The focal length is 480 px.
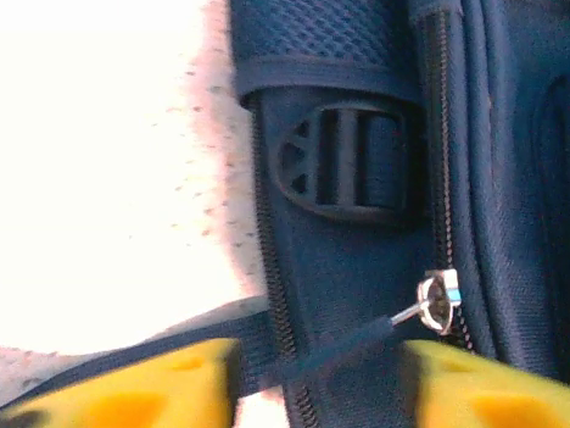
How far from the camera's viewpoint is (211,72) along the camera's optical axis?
0.550 ft

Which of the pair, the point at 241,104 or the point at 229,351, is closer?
the point at 229,351

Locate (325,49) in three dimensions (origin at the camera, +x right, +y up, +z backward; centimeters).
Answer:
(1.2, 4.7, -13.4)

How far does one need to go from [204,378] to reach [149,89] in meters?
0.115

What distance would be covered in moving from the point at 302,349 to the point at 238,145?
0.073 m

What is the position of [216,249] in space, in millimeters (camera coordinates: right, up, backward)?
(-23, -12, -163)

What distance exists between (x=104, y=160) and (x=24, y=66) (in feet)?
0.127

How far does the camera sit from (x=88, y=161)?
6.12 inches

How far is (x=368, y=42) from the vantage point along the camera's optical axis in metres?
0.135

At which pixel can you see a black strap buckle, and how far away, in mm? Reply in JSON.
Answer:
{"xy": [345, 161], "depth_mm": 131}

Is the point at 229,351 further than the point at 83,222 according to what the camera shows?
No

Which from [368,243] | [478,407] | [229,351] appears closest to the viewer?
[478,407]

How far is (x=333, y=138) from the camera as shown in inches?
5.24

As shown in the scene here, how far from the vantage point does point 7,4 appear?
0.154m

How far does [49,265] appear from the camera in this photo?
15.0cm

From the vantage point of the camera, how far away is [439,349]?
83mm

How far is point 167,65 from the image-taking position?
0.164 meters

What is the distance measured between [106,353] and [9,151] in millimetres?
69
